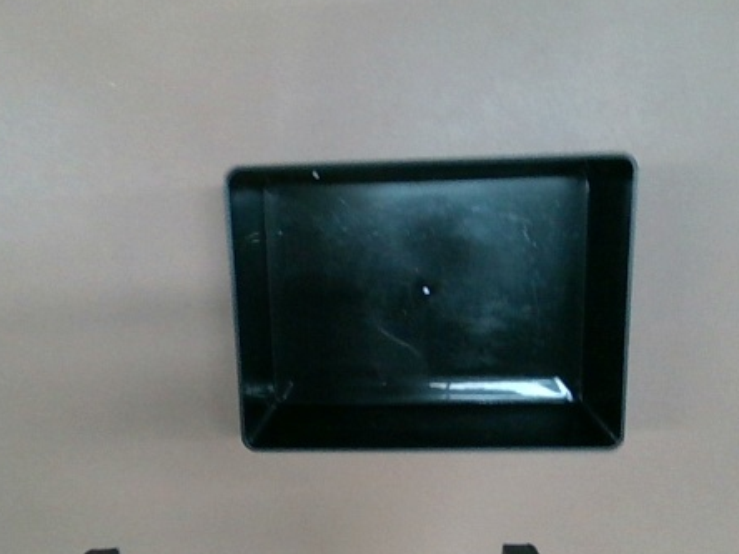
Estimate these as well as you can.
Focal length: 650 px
Measured from the camera, the spot at (82, 360) is 0.653 metres away.
The spot at (490, 303) lies at roughly 0.614 metres from the camera.
The spot at (691, 516) is at a depth of 0.626 metres.
In camera coordinates, the spot at (147, 401) has a depth of 0.654 metres.
